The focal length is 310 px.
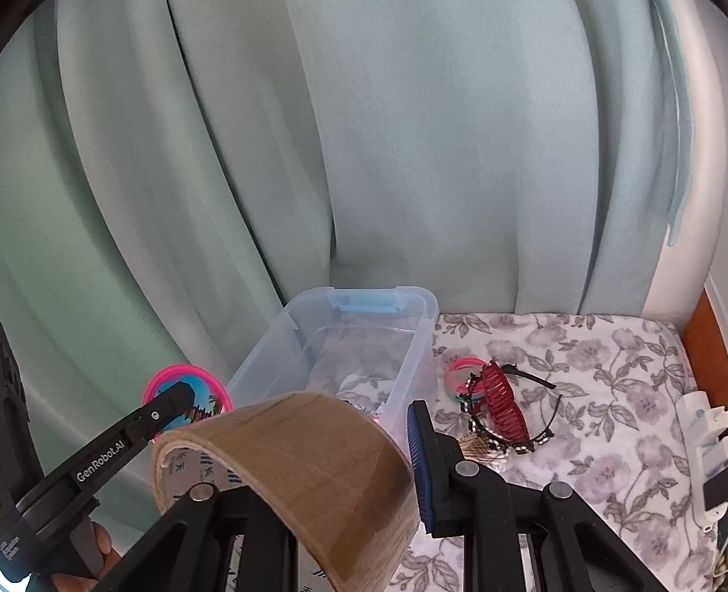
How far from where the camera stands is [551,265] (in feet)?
1.174

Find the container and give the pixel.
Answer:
(269, 360)

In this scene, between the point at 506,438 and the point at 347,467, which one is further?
the point at 506,438

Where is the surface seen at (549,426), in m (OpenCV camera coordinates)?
(0.228, 0.156, 0.304)

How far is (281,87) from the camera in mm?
307

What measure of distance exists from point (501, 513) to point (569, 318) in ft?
1.493

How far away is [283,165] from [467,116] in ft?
0.765

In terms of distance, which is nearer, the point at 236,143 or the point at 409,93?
the point at 409,93

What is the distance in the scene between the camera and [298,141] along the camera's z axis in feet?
1.165

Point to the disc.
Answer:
[169, 375]

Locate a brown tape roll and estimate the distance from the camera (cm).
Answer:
(309, 456), 7.5 cm

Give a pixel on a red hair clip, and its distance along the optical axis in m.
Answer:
(502, 401), 0.315 m

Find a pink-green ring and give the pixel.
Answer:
(460,372)

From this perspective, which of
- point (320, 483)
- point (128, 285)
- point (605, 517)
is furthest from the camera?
point (128, 285)

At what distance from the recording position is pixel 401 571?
22.7cm

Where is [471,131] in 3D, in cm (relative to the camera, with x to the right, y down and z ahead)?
(11.4, -18.1, 28.8)

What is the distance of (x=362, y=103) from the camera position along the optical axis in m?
0.286

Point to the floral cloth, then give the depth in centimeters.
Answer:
[599, 375], 32.4 centimeters

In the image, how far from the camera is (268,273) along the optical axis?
48.0 centimetres

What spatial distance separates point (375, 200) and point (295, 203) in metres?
0.111

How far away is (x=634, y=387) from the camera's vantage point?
0.285 meters

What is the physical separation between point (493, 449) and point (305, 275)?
14.14 inches

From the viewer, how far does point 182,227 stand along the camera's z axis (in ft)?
1.060
